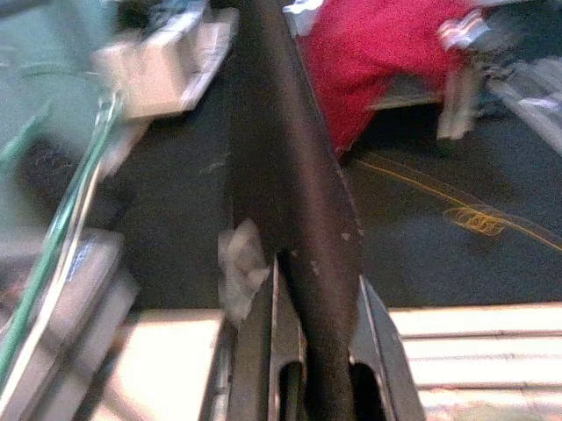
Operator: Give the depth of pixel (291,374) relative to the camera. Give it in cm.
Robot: 7.2cm
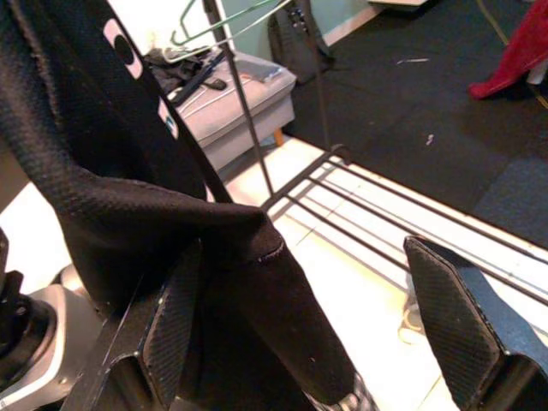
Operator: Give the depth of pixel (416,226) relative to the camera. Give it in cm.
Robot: 92.1cm
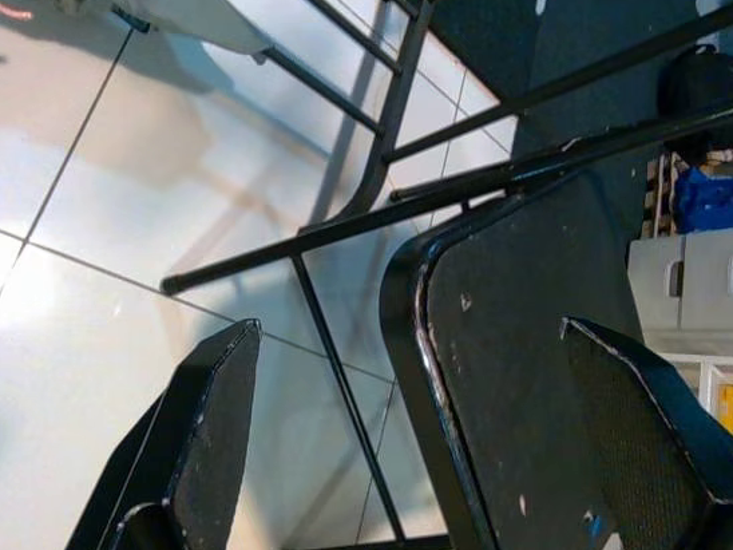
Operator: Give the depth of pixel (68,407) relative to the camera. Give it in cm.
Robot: 61.4cm
